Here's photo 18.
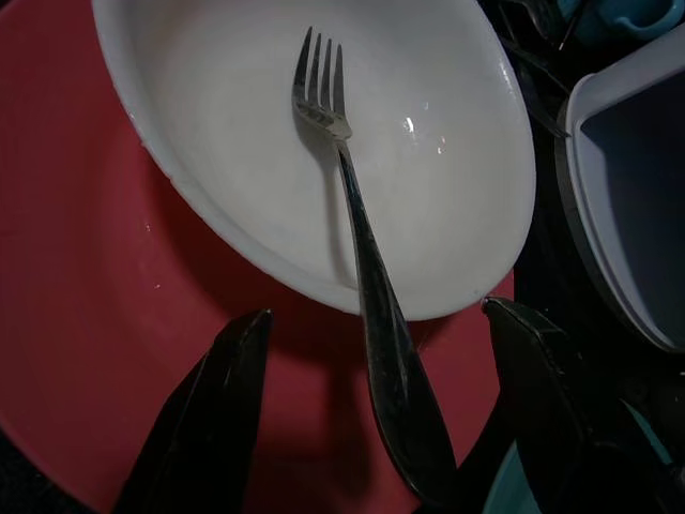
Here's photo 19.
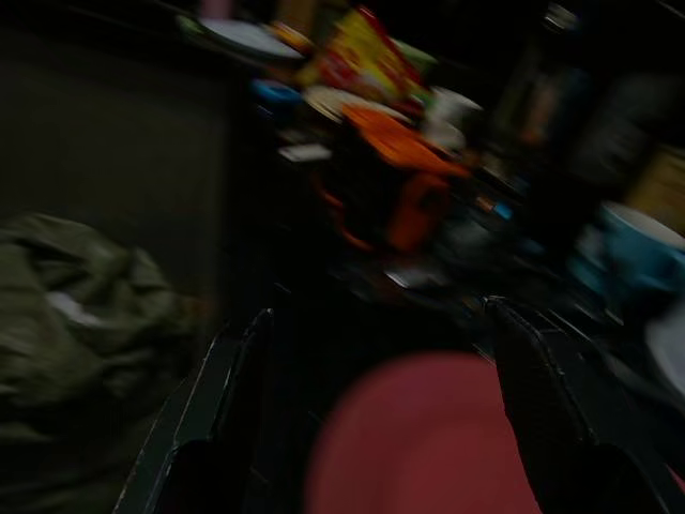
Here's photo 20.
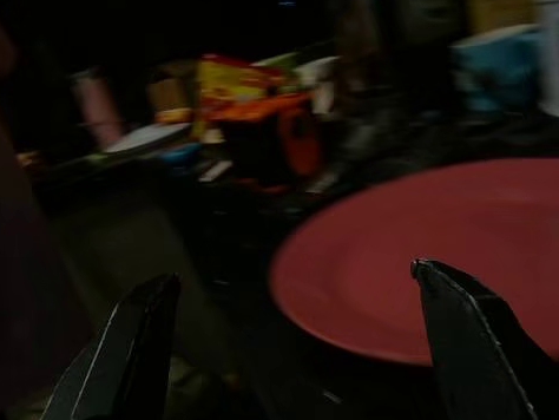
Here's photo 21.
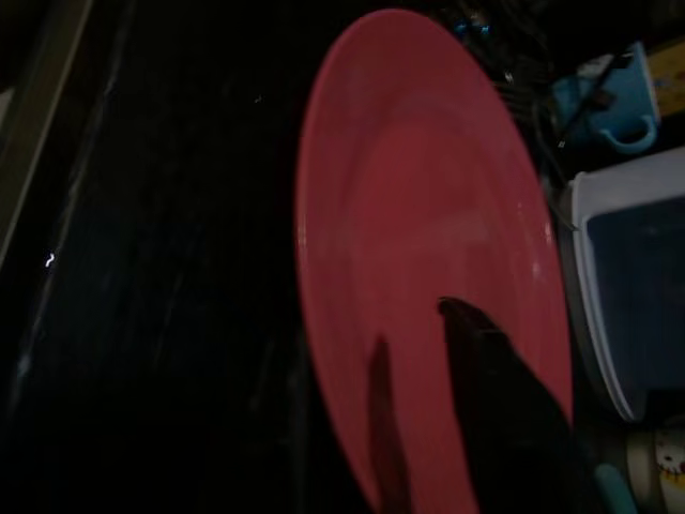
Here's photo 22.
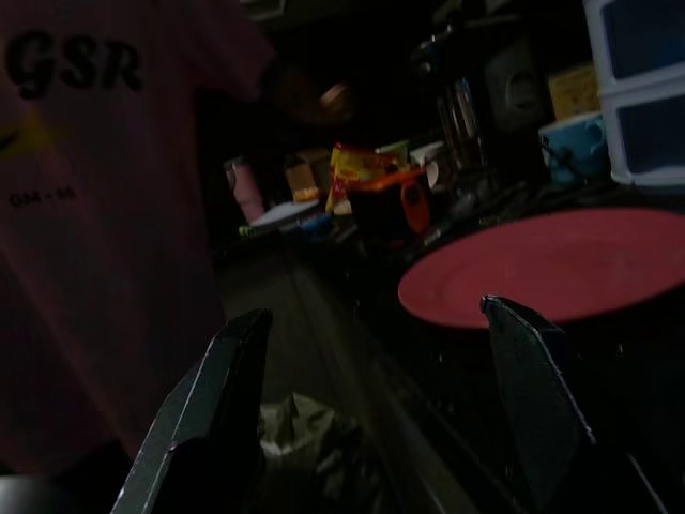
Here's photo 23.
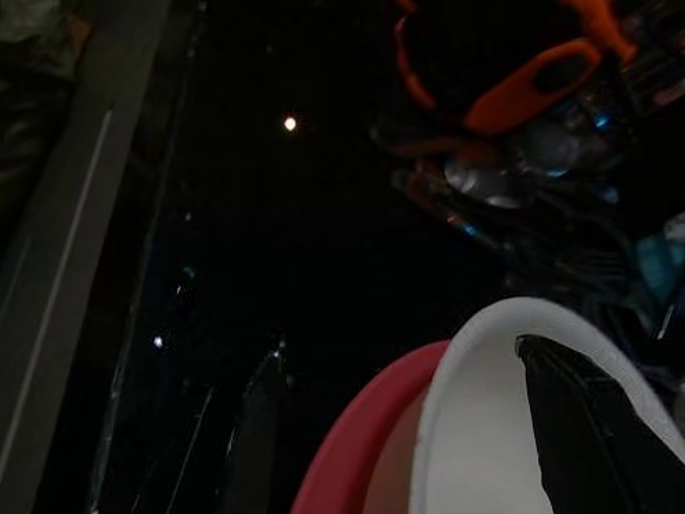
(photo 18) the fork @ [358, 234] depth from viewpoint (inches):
4.9
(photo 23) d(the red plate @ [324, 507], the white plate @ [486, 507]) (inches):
2.7
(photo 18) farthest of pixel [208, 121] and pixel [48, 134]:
pixel [208, 121]
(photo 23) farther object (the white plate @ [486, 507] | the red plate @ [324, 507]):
white plate
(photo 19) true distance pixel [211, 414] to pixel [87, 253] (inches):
39.6
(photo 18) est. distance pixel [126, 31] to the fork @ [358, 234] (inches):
3.1
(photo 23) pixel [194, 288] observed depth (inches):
6.4
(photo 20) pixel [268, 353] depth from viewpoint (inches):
9.8
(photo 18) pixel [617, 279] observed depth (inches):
11.7
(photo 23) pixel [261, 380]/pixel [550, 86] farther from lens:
pixel [550, 86]
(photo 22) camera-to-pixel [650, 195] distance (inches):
17.7
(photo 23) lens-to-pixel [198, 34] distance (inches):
8.4
